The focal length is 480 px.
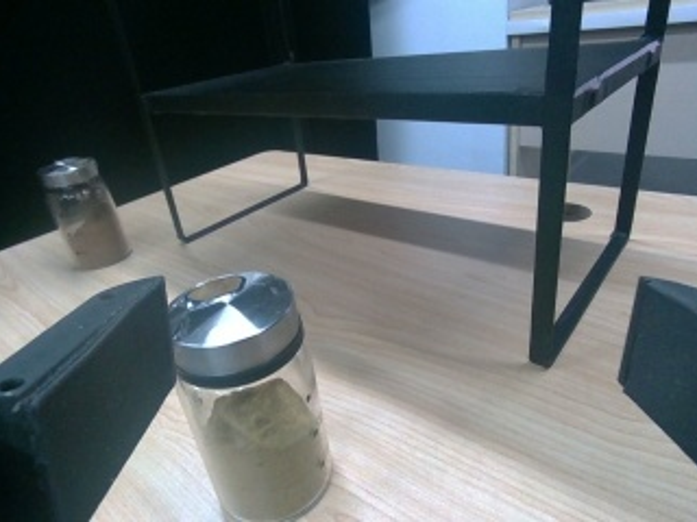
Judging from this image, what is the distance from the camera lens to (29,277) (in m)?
0.615

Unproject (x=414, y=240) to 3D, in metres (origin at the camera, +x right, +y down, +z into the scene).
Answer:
(0.081, -0.025, 0.578)

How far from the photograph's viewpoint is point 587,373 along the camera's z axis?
0.340 m

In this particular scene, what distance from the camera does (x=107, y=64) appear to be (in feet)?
3.171

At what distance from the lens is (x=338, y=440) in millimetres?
315

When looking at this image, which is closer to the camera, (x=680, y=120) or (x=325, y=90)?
(x=325, y=90)

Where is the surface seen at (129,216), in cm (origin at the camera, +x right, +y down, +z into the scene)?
(-36.5, -7.5, 79.2)

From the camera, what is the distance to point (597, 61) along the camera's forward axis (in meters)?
0.350

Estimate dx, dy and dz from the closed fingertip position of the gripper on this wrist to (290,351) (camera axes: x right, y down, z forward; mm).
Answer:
(-38, 37, 116)

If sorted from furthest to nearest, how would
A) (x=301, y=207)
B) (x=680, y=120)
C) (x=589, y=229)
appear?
(x=680, y=120), (x=301, y=207), (x=589, y=229)

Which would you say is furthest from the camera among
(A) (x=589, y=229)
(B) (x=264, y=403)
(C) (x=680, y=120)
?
(C) (x=680, y=120)

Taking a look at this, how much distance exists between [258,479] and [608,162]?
5.571ft

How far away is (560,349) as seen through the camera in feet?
1.199

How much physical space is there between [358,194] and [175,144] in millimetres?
571

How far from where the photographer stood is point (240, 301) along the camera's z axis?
23.2 centimetres

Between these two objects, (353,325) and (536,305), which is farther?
(353,325)

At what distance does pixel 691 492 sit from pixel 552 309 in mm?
128

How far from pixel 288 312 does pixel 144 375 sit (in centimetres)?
14.2

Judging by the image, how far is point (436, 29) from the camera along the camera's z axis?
1.717 meters

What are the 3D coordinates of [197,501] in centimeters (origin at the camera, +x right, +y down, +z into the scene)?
(-9.1, 14.4, 28.4)

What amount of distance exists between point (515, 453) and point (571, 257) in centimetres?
26.9

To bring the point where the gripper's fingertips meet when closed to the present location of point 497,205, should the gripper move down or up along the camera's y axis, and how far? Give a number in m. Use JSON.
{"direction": "up", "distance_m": 0.082}

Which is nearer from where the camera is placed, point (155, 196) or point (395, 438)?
point (395, 438)

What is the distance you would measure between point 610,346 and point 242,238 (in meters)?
0.463

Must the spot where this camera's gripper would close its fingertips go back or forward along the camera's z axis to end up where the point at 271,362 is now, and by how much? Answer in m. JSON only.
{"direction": "forward", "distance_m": 0.108}

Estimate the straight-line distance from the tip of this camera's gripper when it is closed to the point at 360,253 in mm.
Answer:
453

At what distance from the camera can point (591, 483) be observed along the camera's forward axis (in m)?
0.263
